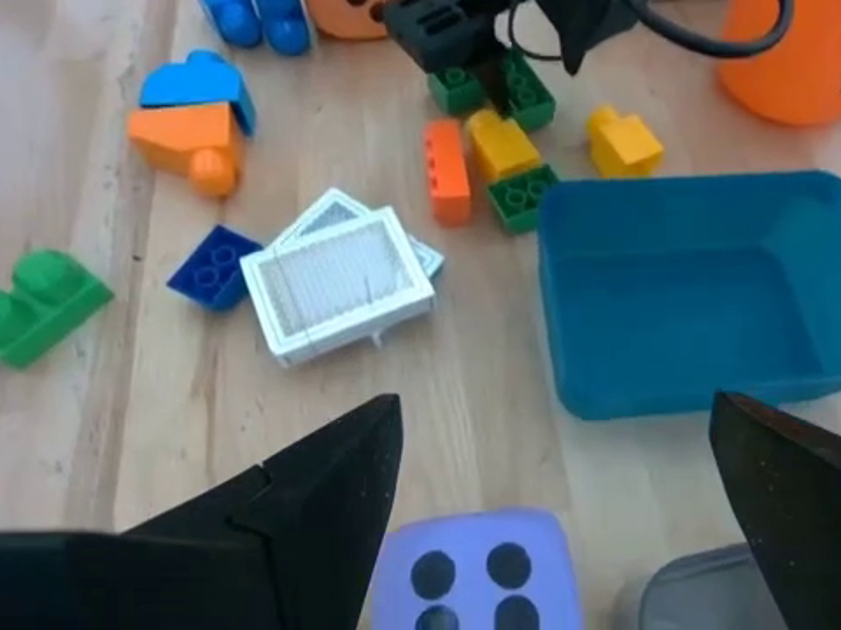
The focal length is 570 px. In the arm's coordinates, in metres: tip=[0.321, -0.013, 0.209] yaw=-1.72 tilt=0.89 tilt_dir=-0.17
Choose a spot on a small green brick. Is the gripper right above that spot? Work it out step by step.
Small green brick: at (515, 193)
Where the gripper would land: (518, 531)
Gap right in the image ≈ 0.004 m
Gap up in the image ≈ 0.213 m
Image right, in the arm's axes = (cos(yaw), sin(yaw)) = (cos(-1.72), sin(-1.72)) = (-0.149, -0.989)
Image up, in the arm's axes = (-sin(yaw), cos(yaw)) = (0.989, -0.149)
Move = gap right · image right + gap up · image up = 0.004 · (-0.149, -0.989) + 0.213 · (0.989, -0.149) = (0.210, -0.036) m
Goal = tip + move = (0.321, -0.013) + (0.210, -0.036) = (0.531, -0.049) m
Distance to move = √(0.210² + (-0.036)²) = 0.213 m
Lined up (within 0.02 m)? 0.213 ≥ 0.02, so no
